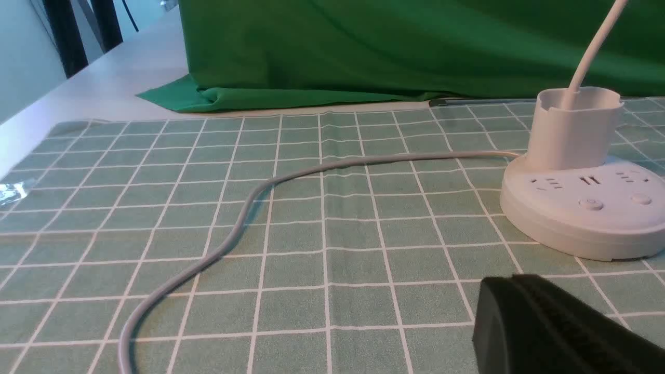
From the camera's viewpoint, the farther of the spot at pixel (201, 34) and the spot at pixel (624, 172) is the spot at pixel (201, 34).
From the lens, the spot at pixel (186, 141) is about 583 millimeters away.
Weighing the spot at pixel (466, 267) against the spot at pixel (390, 75) for camera distance, the nearer is the spot at pixel (466, 267).
From the lens, the spot at pixel (280, 281) is about 360 millimeters away.
The distance between the lens and the spot at pixel (101, 343) is 317 millimeters.
